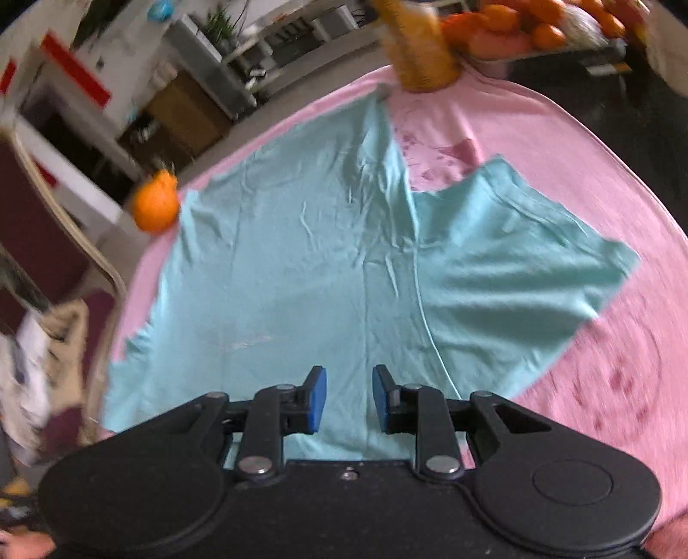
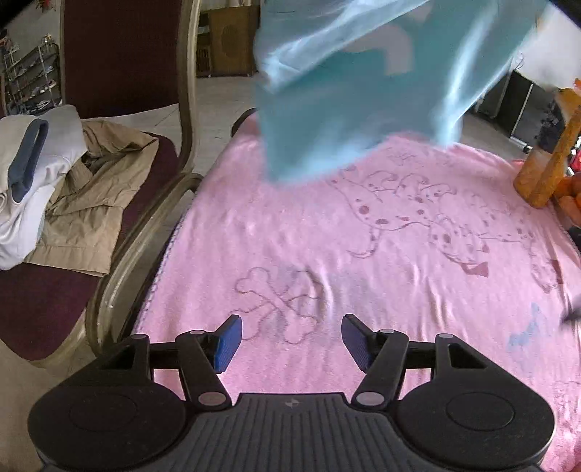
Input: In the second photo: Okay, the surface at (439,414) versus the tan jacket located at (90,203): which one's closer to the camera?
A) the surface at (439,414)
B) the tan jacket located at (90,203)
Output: A
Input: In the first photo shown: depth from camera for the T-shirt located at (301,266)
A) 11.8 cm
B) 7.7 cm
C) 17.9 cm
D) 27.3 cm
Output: D
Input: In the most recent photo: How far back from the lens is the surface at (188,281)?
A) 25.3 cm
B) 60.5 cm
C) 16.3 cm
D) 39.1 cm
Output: A
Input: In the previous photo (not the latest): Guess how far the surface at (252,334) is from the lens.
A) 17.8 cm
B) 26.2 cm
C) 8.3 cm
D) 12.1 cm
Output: B
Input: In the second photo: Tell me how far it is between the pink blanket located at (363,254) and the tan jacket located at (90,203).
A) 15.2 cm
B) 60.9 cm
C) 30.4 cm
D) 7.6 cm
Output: C
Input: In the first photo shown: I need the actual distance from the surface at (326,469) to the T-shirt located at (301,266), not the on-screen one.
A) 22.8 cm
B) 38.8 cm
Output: A
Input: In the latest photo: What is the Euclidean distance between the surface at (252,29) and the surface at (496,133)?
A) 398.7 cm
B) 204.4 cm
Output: B
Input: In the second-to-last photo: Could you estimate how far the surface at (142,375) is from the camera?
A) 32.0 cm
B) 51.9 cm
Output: A
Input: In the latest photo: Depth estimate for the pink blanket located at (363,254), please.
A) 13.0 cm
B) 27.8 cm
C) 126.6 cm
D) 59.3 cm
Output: B
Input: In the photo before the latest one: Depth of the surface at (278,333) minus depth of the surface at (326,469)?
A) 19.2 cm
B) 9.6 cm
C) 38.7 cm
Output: A
